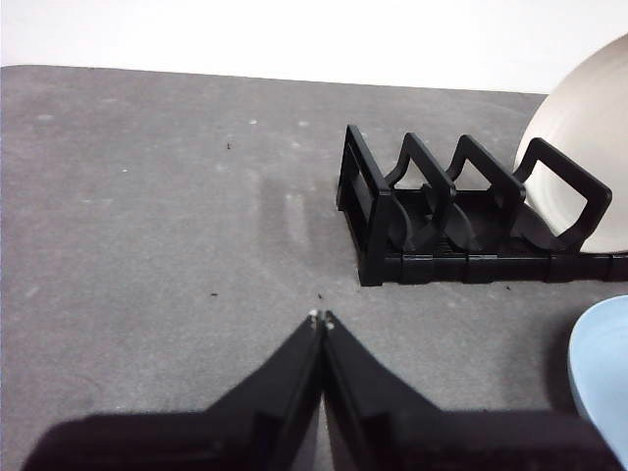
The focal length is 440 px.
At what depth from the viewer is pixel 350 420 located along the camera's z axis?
8.1 cm

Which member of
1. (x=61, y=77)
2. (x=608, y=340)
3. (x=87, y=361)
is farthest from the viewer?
(x=61, y=77)

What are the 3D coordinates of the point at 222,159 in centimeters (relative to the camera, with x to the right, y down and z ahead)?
(-10.5, -8.1, 47.1)

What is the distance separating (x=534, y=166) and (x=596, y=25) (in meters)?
0.543

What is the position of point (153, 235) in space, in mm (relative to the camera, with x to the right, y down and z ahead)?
(-132, 0, 350)

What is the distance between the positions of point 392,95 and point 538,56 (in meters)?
0.289

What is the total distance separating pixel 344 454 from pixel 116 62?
29.33 inches

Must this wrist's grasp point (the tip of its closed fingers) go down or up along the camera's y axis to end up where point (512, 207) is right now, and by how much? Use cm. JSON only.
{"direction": "up", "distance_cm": 4.7}

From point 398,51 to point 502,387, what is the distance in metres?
0.623

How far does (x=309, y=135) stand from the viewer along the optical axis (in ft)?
1.792

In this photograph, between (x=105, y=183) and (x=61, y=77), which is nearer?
(x=105, y=183)

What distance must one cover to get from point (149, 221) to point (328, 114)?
0.330 metres

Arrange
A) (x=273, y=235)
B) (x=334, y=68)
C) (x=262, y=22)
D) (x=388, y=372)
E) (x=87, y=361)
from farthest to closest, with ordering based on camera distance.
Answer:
1. (x=334, y=68)
2. (x=262, y=22)
3. (x=273, y=235)
4. (x=87, y=361)
5. (x=388, y=372)

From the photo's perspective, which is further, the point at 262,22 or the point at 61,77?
the point at 262,22

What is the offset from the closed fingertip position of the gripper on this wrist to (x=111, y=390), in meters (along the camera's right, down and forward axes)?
(-0.111, 0.055, 0.105)

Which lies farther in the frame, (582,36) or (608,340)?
(582,36)

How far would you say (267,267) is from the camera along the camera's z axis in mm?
333

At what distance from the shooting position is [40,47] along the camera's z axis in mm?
658

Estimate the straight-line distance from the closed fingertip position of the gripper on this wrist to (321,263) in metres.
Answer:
0.210

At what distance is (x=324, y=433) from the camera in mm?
229

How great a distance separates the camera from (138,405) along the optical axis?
233 mm

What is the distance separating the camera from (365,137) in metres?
0.563

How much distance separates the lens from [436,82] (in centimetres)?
78.7

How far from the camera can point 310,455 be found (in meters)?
0.109

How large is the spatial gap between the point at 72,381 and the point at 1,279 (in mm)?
109

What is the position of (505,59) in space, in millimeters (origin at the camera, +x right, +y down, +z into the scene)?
(320, -307, 778)

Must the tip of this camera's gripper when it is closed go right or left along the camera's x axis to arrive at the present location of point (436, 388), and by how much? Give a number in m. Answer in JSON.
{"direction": "right", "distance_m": 0.067}
